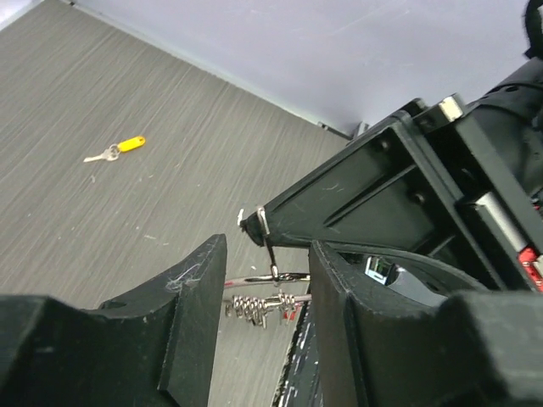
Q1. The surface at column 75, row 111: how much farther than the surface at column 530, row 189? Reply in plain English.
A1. That's about 42.3 cm.

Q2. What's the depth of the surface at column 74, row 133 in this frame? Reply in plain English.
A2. Depth: 56.2 cm.

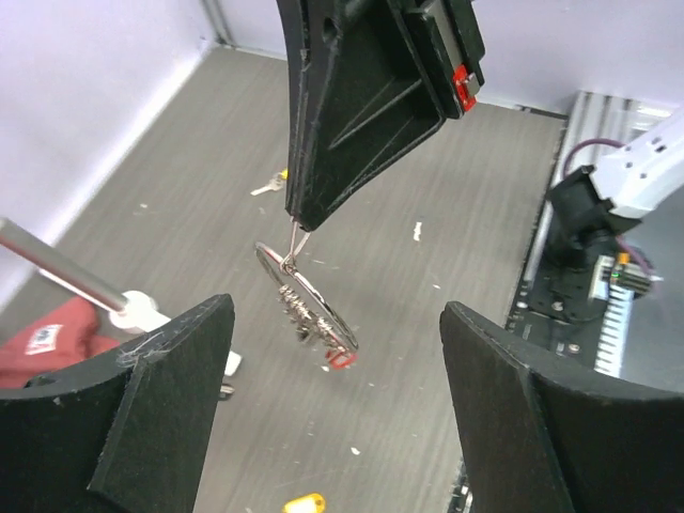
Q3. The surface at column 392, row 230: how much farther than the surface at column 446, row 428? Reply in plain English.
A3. That's about 13.0 cm.

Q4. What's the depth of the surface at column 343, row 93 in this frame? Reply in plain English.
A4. Depth: 17.1 cm.

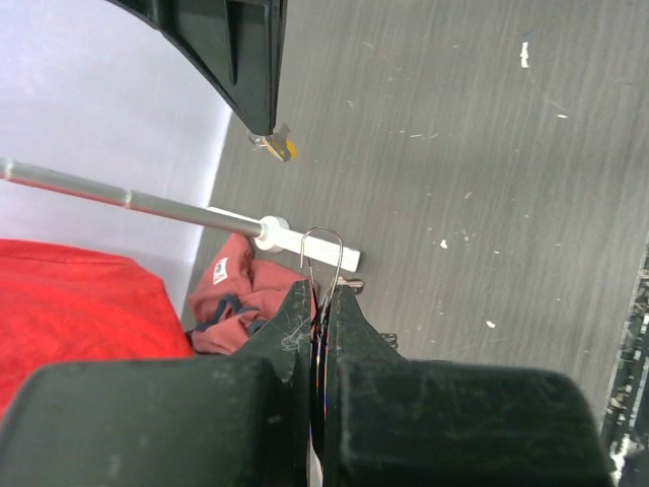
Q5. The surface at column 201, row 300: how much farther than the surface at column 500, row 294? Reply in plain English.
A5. That's about 25.4 cm.

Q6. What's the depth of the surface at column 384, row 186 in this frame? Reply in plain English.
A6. Depth: 54.6 cm.

